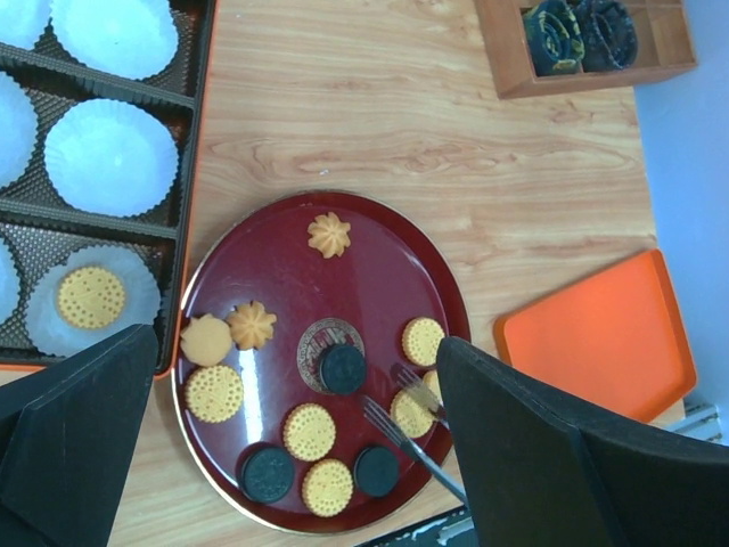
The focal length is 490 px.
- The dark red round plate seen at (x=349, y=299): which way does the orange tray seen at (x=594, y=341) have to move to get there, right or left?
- Left.
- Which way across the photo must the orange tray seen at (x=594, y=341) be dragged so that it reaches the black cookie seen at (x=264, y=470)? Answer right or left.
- Left.
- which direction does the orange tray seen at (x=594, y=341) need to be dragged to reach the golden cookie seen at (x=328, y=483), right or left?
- Left.
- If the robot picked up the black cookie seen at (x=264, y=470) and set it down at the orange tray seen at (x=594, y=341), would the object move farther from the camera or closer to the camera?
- Farther.
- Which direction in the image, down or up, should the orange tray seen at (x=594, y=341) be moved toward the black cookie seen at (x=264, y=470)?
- Down.
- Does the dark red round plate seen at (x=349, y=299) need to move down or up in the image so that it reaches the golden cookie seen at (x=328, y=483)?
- Down.
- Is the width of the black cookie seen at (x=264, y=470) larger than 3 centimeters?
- Yes.
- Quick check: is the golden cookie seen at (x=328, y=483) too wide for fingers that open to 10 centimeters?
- No.
